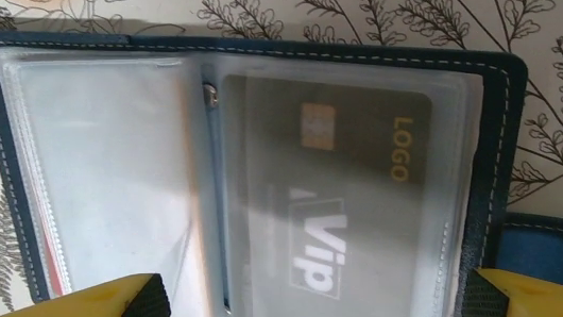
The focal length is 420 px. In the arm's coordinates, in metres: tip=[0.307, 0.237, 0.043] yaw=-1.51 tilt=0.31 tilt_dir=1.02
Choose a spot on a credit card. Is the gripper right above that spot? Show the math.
Credit card: at (335, 153)
Spot straight below the gripper: (330, 255)
Error right in the picture ≈ 0.002 m
Error up in the picture ≈ 0.028 m
Picture right, in the arm's axes = (cos(yaw), sin(yaw)) = (cos(-1.51), sin(-1.51)) = (0.061, -0.998)
Picture up, in the arm's axes = (-sin(yaw), cos(yaw)) = (0.998, 0.061)
Move = error right × picture right + error up × picture up = 0.002 × (0.061, -0.998) + 0.028 × (0.998, 0.061) = (0.028, 0.000) m
Target = tip + move = (0.307, 0.237) + (0.028, 0.000) = (0.335, 0.237) m
Distance to move = √(0.028² + 0.000²) = 0.028 m
Lined up (within 0.02 m)? 0.028 ≥ 0.02, so no
